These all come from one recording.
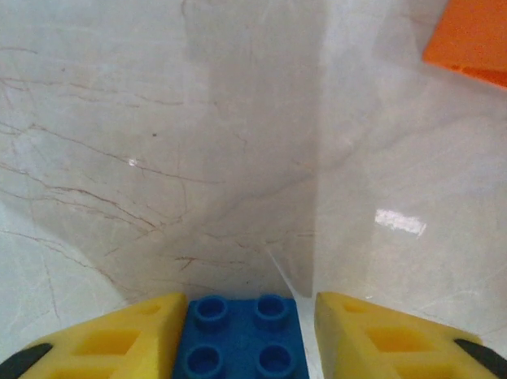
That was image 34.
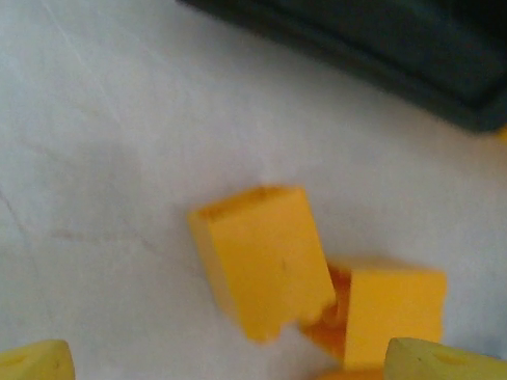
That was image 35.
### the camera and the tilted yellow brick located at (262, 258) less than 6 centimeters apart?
no

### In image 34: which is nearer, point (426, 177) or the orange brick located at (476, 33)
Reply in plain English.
That would be the orange brick located at (476, 33).

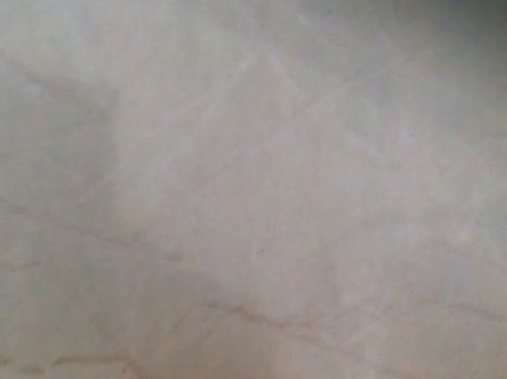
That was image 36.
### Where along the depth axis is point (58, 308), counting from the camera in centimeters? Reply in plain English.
That's 9.7 centimeters.

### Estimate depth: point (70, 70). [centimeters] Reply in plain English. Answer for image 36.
I'd say 9.6 centimeters.

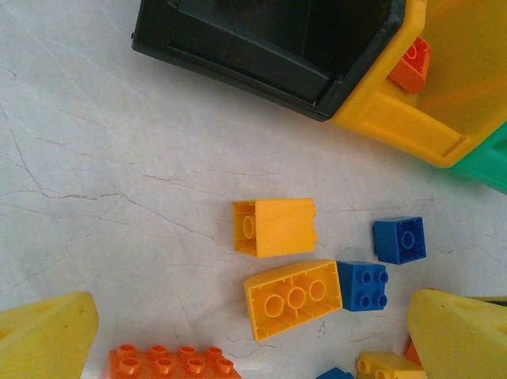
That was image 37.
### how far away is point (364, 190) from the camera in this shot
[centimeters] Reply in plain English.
About 24.5 centimeters.

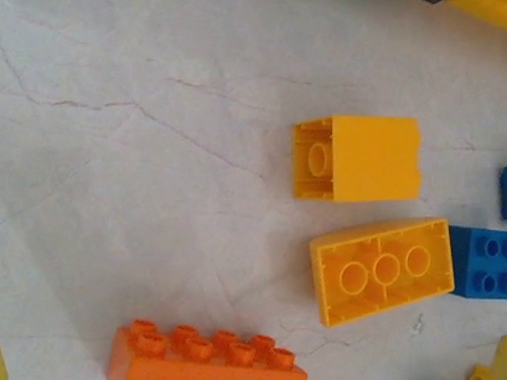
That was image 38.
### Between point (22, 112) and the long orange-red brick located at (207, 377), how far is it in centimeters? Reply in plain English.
Roughly 10.8 centimeters in a straight line.

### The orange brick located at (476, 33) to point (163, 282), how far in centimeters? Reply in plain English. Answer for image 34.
Around 9.2 centimeters.

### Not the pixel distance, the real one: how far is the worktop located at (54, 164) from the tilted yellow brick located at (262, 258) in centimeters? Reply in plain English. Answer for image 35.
Just about 7.2 centimeters.

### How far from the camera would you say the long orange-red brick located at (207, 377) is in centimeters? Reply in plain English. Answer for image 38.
Looks like 15.8 centimeters.

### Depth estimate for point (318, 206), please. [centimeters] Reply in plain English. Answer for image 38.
It's about 20.9 centimeters away.

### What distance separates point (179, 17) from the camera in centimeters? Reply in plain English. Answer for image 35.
Roughly 13.9 centimeters.

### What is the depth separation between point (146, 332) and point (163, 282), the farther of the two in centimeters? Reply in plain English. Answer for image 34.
About 2.5 centimeters further away.

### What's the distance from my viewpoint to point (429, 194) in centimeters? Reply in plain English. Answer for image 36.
Depth: 11.7 centimeters.

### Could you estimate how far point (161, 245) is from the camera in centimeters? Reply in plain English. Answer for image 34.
Approximately 8.6 centimeters.

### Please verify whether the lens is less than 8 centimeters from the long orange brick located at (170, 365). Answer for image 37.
no

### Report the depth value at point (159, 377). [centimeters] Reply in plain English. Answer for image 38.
15.2 centimeters.

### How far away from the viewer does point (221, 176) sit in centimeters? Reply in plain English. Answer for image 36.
The depth is 10.4 centimeters.

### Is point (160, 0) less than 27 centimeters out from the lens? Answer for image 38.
yes

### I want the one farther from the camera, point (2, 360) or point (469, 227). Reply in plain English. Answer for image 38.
Point (469, 227) is farther.

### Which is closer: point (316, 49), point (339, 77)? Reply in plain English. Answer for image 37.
It looks like point (339, 77) is nearer.

